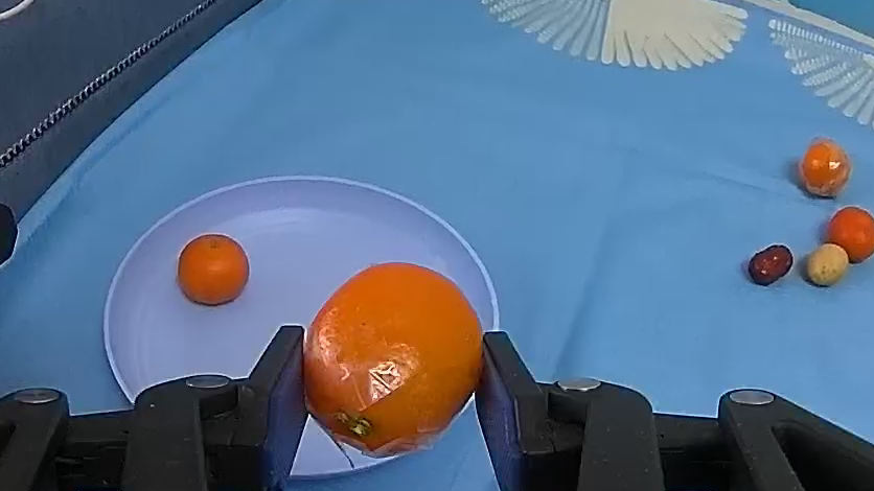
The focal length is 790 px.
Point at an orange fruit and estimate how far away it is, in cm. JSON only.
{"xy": [392, 353], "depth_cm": 12.4}
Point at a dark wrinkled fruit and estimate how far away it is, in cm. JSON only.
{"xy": [769, 264], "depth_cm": 43.3}
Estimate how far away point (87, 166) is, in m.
0.469
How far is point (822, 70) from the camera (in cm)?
62.8
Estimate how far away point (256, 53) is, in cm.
60.9
